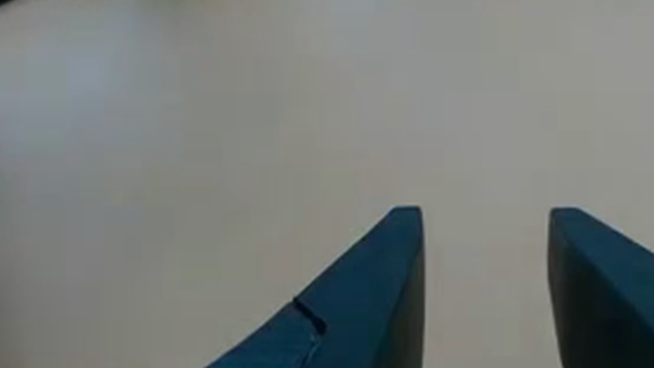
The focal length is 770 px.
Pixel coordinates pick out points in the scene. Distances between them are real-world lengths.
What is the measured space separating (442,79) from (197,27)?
19.8cm

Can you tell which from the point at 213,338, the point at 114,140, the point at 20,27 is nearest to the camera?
the point at 213,338

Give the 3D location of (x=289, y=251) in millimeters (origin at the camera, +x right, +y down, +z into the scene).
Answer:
(-16, 29, 347)

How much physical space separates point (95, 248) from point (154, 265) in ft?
0.128

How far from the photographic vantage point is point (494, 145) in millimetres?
352

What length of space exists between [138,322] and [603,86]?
238 mm

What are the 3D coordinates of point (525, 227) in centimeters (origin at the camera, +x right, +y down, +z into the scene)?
(8.3, 1.8, 31.5)

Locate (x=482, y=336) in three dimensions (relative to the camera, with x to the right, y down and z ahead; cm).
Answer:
(5.9, 5.7, 29.0)

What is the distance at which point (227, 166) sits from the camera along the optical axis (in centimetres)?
40.2

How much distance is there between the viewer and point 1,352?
0.360 meters

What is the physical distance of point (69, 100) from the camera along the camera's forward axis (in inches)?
19.65

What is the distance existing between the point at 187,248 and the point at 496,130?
0.506ft

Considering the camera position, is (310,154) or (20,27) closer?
(310,154)

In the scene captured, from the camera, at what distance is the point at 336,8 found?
1.567ft

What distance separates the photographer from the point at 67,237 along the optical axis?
403mm

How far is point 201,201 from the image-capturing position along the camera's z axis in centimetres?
38.9

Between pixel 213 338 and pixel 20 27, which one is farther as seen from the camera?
pixel 20 27

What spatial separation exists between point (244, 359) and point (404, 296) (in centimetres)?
2.0

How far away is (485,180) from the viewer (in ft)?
1.110

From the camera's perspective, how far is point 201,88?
0.460 metres

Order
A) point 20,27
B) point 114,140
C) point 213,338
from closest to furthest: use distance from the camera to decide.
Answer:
point 213,338
point 114,140
point 20,27

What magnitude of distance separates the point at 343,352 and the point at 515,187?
276 mm

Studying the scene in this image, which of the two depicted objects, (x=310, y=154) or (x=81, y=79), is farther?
(x=81, y=79)
